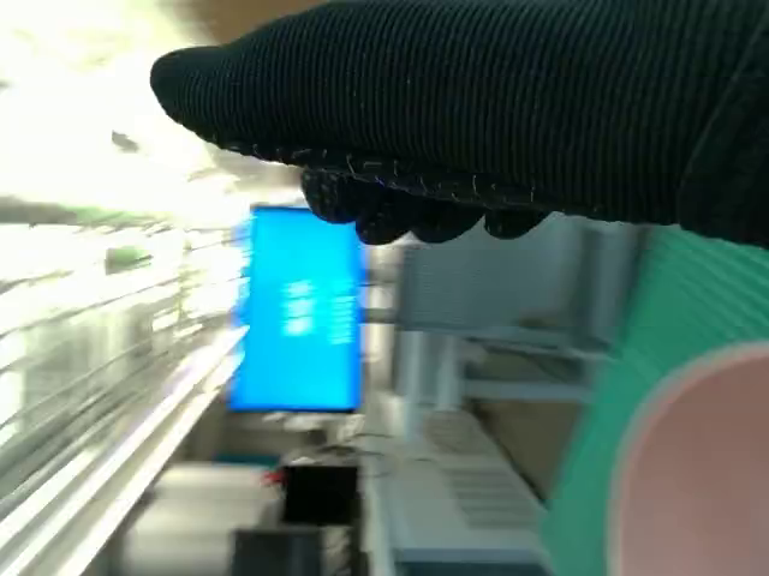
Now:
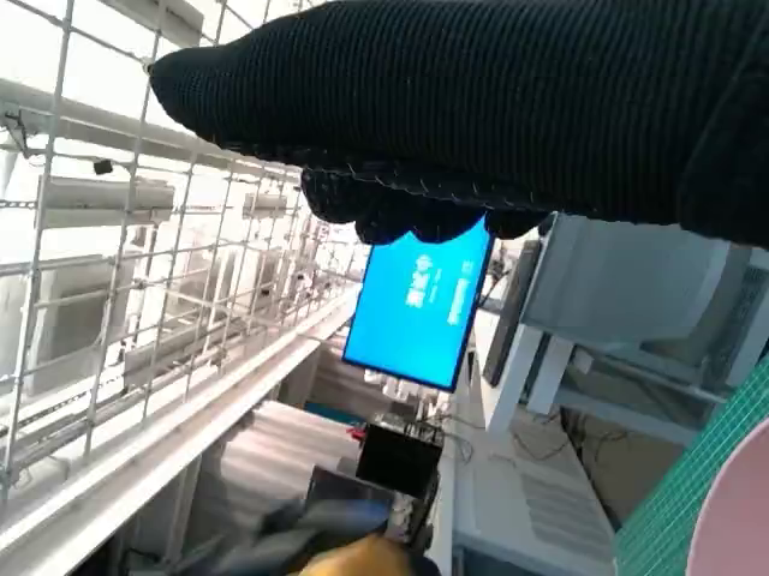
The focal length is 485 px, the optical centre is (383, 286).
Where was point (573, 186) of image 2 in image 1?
on the gripper
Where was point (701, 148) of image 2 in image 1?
on the gripper
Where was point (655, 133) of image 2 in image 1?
on the gripper
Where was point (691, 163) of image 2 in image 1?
on the gripper
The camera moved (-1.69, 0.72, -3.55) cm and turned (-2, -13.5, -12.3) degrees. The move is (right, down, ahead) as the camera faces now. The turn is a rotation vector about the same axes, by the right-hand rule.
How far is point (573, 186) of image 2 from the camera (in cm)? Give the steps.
Match in image 1: it moves with the camera, so can't triangulate
Estimated depth ≈ 5.9 cm
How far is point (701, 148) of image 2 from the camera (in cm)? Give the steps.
Match in image 1: it moves with the camera, so can't triangulate
Estimated depth ≈ 5.0 cm
